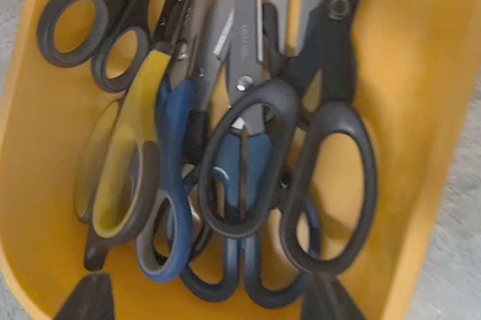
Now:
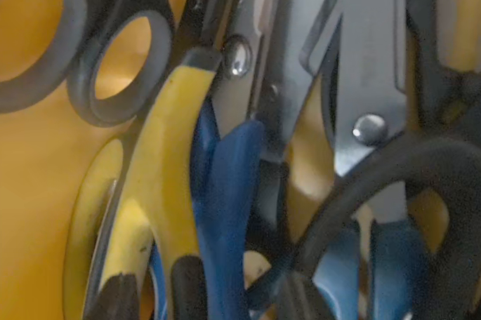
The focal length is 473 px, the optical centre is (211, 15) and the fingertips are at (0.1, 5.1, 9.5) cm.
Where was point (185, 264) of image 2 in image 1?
[150, 144]
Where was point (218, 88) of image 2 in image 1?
[172, 66]
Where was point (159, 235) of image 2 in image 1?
[137, 137]
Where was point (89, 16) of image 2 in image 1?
[108, 24]
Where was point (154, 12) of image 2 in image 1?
[139, 28]
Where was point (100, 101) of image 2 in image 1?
[108, 78]
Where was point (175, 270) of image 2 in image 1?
[145, 147]
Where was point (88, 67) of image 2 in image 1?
[110, 49]
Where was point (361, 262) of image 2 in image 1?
[241, 158]
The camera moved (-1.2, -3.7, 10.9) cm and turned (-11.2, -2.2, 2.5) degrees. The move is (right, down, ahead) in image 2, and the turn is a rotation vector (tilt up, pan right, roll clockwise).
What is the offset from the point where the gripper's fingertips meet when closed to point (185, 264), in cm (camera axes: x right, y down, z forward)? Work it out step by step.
In image 1: (150, 144)
Lens distortion: small
Without the rotation = (150, 144) rotated by (11.2, 2.2, -2.5) degrees = (174, 50)
Disparity in y = 50 - 264 = -214 px
Pixels from centre = 50 - 15 = 35 px
Depth = (focal length · move down - pixels from centre · move ahead) / disparity = (473 · (-3.7) - 35 · 10.9) / (-214) = (-1750.1 - 381.5) / (-214) = -2131.6 / (-214) = 10.0 cm
Right of the camera ≈ -0.5 cm
Down from the camera ≈ 4.9 cm
Offset = (right, down, depth) - fingertips = (-0.5, 4.9, 10.0) - (0.1, 5.1, 9.5) = (-0.6, -0.2, 0.5) cm
Between the fingers? yes
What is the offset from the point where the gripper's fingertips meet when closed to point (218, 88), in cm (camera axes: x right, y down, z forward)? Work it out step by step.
In image 1: (172, 66)
Lens distortion: small
Without the rotation = (172, 66) rotated by (11.2, 2.2, -2.5) degrees = (191, -26)
Disparity in y = -26 - 88 = -114 px
Pixels from centre = -26 - 15 = -41 px
Depth = (focal length · move down - pixels from centre · move ahead) / disparity = (473 · (-3.7) - (-41) · 10.9) / (-114) = (-1750.1 - (-446.9)) / (-114) = -1303.2 / (-114) = 11.4 cm
Right of the camera = (x - centre x) · depth / focal length = (218 - 211) · 11.4 / 473 = 0.2 cm
Down from the camera = (y - centre y) · depth / focal length = (88 - 15) · 11.4 / 473 = 1.8 cm
Offset = (right, down, depth) - fingertips = (0.2, 1.8, 11.4) - (0.1, 5.1, 9.5) = (0.1, -3.3, 1.9) cm
Between the fingers? no
